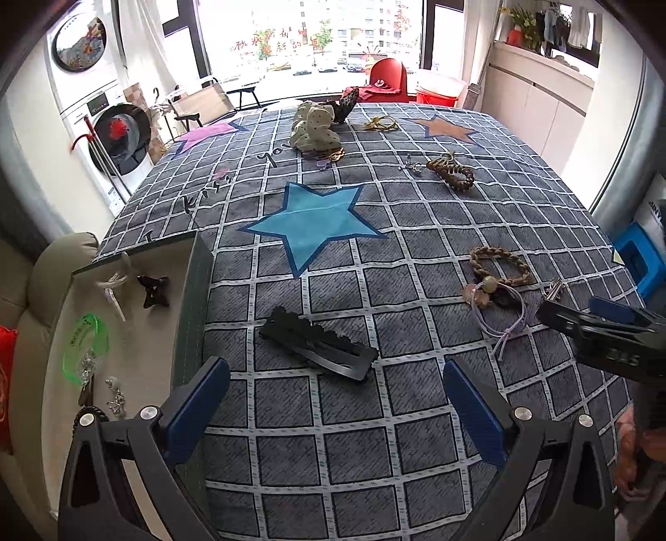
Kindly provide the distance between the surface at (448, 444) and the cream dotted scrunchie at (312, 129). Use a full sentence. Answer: A straight line from the surface at (448, 444) to the cream dotted scrunchie at (312, 129) would be 367 mm long.
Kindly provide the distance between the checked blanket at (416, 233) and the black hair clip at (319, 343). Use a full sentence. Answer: A straight line from the checked blanket at (416, 233) to the black hair clip at (319, 343) would be 133 mm long.
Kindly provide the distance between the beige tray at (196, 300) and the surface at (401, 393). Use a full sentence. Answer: A straight line from the beige tray at (196, 300) to the surface at (401, 393) would be 160 mm long.
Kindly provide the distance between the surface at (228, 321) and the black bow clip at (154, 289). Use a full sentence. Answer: A straight line from the surface at (228, 321) to the black bow clip at (154, 289) would be 75 mm long.
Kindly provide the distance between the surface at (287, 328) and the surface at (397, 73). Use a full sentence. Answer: A straight line from the surface at (287, 328) to the surface at (397, 73) would be 1811 mm long.
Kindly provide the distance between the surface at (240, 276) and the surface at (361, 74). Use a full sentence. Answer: A straight line from the surface at (240, 276) to the surface at (361, 74) would be 2260 mm long.
